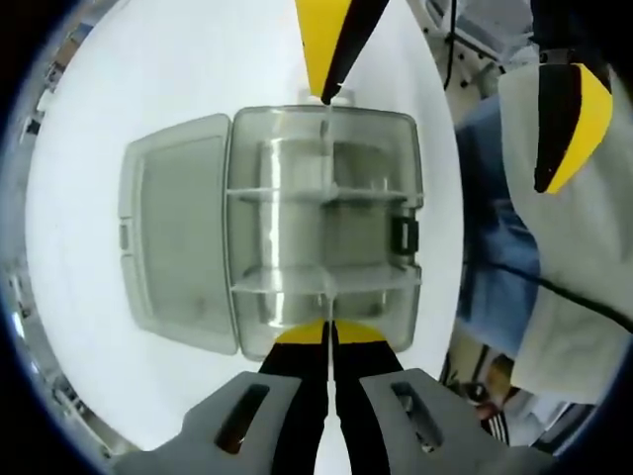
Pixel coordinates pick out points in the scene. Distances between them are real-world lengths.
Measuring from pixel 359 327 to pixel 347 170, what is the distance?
114 mm

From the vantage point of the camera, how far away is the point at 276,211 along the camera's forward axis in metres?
0.156

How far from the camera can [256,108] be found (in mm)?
108

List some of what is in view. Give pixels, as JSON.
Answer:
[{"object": "thin clear divider", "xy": [325, 148]}, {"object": "clear plastic box", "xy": [396, 124]}]

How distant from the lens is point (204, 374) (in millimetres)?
156

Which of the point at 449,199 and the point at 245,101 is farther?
the point at 449,199

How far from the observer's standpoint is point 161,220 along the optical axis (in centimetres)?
13.4

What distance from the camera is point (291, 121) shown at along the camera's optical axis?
126mm

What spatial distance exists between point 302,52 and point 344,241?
186 millimetres

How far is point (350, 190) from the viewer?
0.362 feet

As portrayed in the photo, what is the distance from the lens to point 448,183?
17.0cm

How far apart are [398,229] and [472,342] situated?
139.5 cm

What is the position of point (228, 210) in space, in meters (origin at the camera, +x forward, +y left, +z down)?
(0.113, 0.056, -0.012)

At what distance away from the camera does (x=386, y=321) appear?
168 mm

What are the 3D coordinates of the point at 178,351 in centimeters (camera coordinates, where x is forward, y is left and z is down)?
(15.2, 15.4, 12.7)

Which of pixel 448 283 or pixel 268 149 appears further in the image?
pixel 448 283

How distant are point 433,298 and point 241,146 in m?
0.205

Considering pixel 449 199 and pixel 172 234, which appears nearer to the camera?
pixel 172 234
